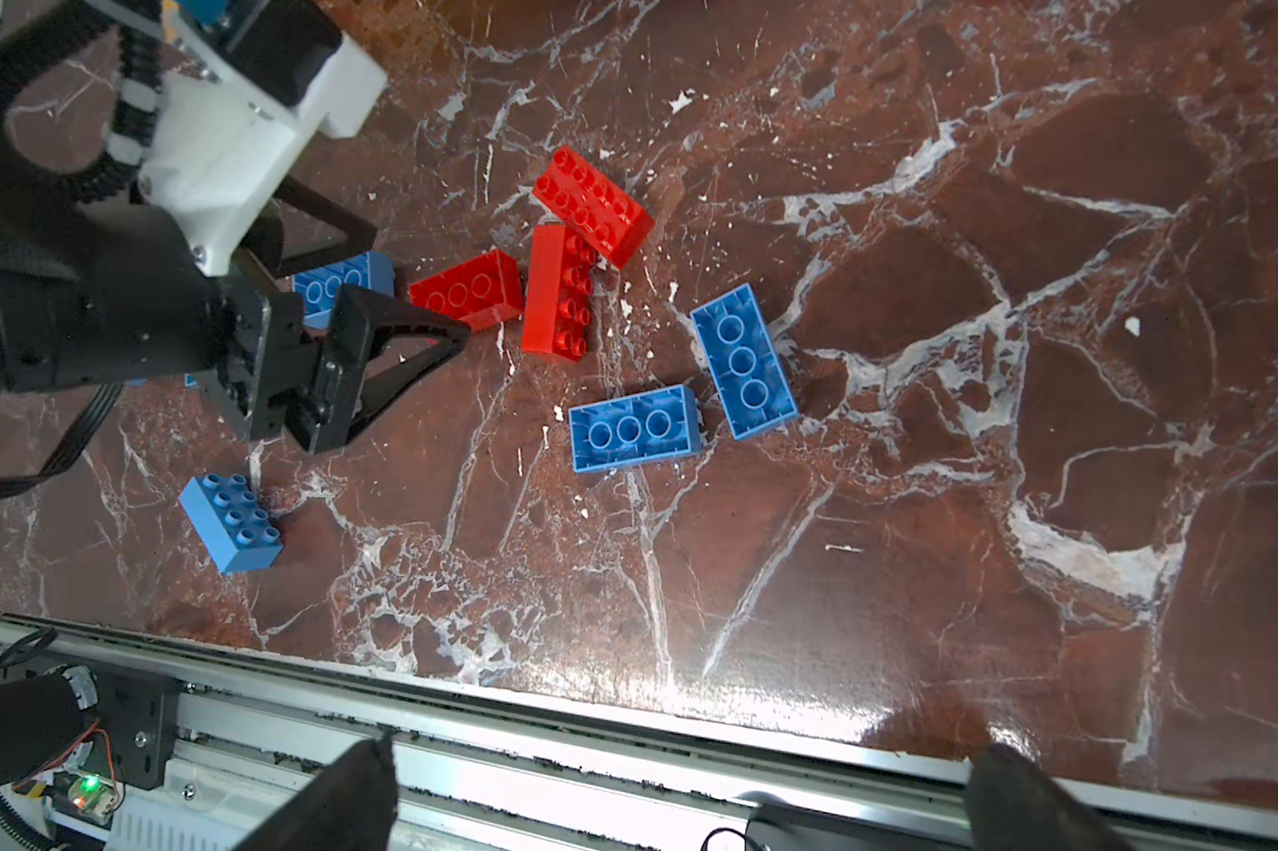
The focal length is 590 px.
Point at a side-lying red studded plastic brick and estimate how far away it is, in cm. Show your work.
Position in the image: (559, 266)
Opposite edges: (553, 353), (567, 226)
Apparent size = √((567 − 553)² + (353 − 226)²) = 128 px
Actual size ≈ 6.3 cm
Distance from the camera = focal length × actual size ÷ apparent size = 590 × 6.3 ÷ 128 = 29.0 cm
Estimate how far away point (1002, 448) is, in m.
0.260
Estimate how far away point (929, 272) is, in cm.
27.5
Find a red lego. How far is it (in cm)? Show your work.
Position in the image: (582, 198)
Opposite edges: (547, 169), (639, 245)
Apparent size = √((639 − 547)² + (245 − 169)²) = 119 px
Actual size ≈ 6.7 cm
Distance from the camera = focal length × actual size ÷ apparent size = 590 × 6.7 ÷ 119 = 33.2 cm
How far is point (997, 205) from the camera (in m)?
0.268
